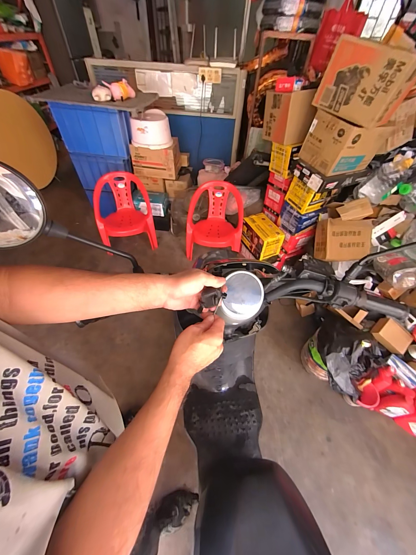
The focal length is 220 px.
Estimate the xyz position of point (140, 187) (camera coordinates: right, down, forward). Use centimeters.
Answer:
(-65.0, -85.7, 208.3)

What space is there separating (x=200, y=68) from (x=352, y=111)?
4.307 feet

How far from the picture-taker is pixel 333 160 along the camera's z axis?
1255mm

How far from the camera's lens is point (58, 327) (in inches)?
60.79

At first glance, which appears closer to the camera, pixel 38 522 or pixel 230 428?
pixel 38 522

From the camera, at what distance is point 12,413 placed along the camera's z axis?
217mm

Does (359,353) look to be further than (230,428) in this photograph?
Yes

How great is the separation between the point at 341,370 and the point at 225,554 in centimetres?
96.2

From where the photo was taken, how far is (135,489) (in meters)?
0.247

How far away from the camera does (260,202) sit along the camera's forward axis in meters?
2.096

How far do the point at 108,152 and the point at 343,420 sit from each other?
270.7cm

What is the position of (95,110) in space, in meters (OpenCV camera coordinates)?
(-0.874, -1.293, 1.685)

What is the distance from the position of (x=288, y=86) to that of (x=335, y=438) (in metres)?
2.145

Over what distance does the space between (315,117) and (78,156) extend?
75.09 inches

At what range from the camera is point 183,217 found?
7.350 feet

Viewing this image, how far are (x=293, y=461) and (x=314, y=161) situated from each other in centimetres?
176.0

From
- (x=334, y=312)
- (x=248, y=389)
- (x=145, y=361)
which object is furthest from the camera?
(x=334, y=312)

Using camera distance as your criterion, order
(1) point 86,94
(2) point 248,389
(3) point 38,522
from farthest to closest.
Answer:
(1) point 86,94, (2) point 248,389, (3) point 38,522

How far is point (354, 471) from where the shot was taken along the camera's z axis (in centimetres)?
120.1

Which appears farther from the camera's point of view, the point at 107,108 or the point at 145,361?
the point at 107,108

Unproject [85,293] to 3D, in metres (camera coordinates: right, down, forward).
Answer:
(-0.192, 0.026, 0.342)

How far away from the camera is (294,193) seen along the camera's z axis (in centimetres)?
159.2

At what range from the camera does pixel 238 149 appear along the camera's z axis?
2.216 meters
